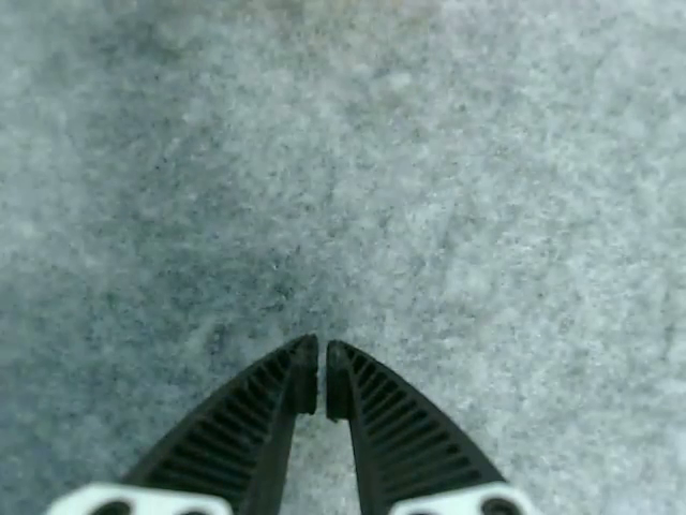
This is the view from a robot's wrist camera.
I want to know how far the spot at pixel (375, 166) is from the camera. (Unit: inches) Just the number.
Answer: 5.7
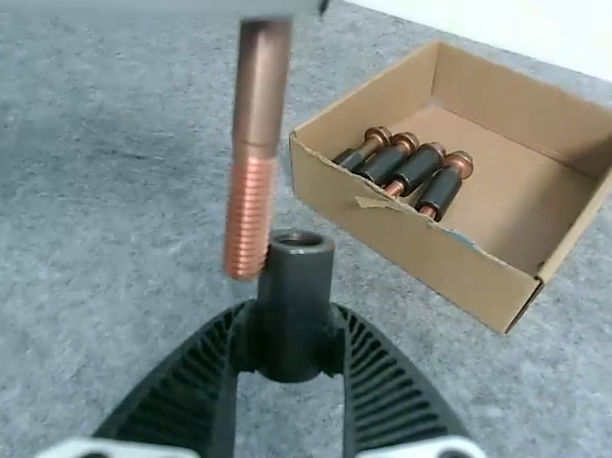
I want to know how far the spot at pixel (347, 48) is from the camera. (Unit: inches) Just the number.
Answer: 16.6
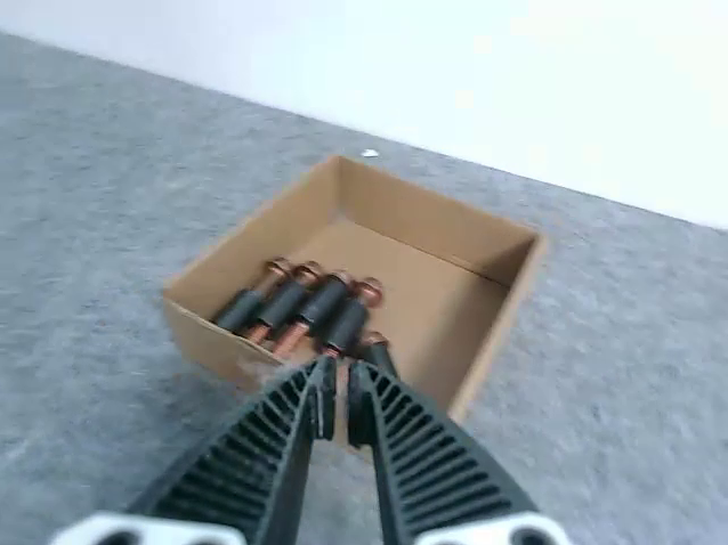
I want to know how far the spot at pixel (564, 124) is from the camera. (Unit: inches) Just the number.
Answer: 15.7
